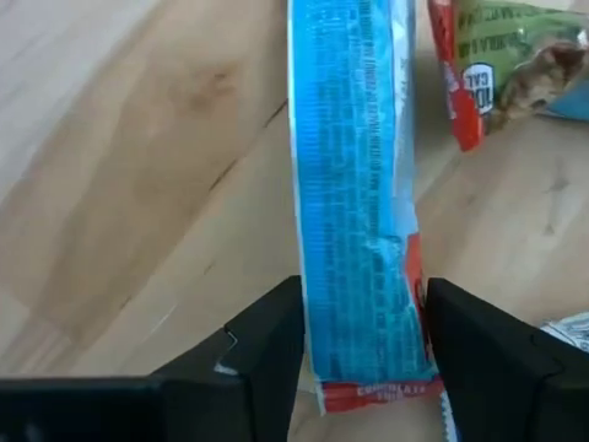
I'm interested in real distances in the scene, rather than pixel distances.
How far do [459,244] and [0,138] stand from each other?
128mm

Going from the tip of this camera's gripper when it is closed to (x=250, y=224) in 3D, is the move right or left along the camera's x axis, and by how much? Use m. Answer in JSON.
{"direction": "left", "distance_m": 0.032}

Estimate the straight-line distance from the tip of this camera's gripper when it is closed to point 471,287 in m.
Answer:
0.040

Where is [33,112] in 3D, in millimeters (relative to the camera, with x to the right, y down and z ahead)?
(-64, -27, 103)

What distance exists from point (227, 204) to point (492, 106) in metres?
0.072

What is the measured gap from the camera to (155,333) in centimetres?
11.2

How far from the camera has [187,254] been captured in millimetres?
111

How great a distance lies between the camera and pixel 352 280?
0.090 metres

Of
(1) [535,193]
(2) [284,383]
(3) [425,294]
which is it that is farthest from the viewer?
(1) [535,193]

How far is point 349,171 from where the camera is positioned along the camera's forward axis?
88mm

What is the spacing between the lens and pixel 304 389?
0.118m

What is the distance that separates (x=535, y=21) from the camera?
8.8 centimetres

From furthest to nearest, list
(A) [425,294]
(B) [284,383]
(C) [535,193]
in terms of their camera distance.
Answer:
1. (C) [535,193]
2. (A) [425,294]
3. (B) [284,383]

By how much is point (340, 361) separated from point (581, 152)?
0.349 feet

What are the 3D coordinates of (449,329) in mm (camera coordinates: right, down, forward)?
(34, 24, 84)

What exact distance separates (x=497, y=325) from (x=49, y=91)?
116 millimetres

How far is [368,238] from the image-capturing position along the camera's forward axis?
0.291ft

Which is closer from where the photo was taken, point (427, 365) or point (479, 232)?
point (427, 365)

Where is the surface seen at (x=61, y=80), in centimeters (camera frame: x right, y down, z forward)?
(-5.7, -3.5, 10.3)

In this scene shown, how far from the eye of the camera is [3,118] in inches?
4.04

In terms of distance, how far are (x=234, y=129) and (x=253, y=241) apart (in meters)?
0.031

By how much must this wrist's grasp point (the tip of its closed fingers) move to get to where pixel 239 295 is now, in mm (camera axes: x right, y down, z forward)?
(-35, 1, 6)

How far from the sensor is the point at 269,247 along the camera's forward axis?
0.114 m

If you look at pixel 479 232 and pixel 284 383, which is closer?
pixel 284 383
